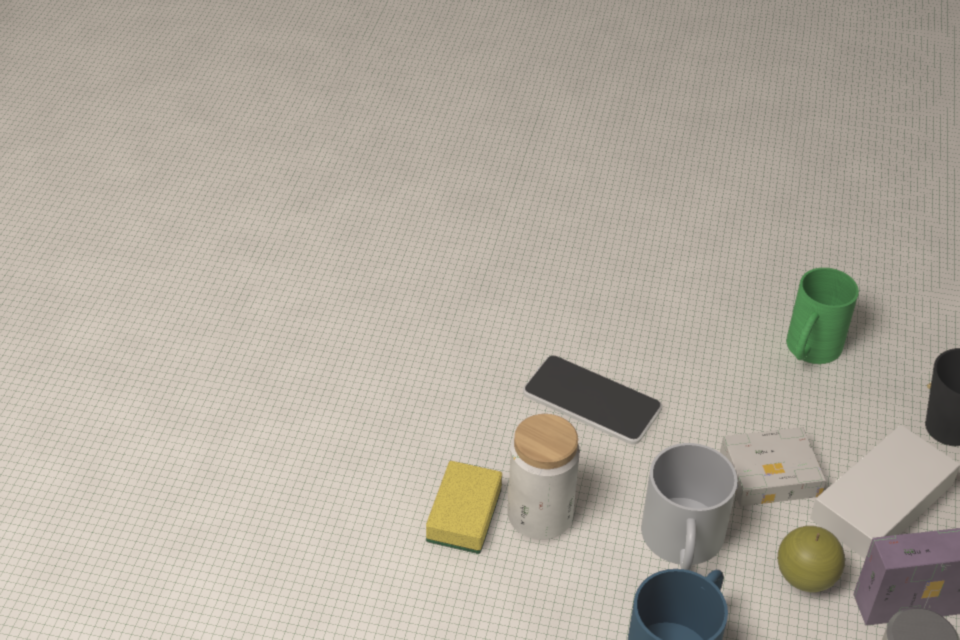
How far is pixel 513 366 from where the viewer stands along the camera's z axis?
1.727 m

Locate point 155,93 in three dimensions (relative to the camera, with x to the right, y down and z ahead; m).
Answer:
(-0.462, -0.322, 2.092)

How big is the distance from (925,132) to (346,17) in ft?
2.854

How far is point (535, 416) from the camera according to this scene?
149.8 cm

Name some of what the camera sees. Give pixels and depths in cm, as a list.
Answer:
- jar (543, 476): 146.9 cm
- phone (593, 399): 168.1 cm

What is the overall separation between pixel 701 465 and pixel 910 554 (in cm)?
23.2

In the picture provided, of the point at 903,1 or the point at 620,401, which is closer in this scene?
the point at 620,401

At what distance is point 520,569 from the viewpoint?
1.521 meters

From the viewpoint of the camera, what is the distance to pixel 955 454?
1.646 meters

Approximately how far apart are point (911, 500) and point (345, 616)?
605 millimetres

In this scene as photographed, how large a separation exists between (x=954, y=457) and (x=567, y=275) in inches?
20.06

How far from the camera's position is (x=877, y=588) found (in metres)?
1.440

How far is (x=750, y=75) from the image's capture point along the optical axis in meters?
2.155

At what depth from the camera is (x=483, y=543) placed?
60.56 inches

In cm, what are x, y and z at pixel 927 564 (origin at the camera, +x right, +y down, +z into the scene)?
(43.2, 23.6, 141.9)

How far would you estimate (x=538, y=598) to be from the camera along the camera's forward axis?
1.497 meters

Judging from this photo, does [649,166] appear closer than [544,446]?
No

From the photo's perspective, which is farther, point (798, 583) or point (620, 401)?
point (620, 401)
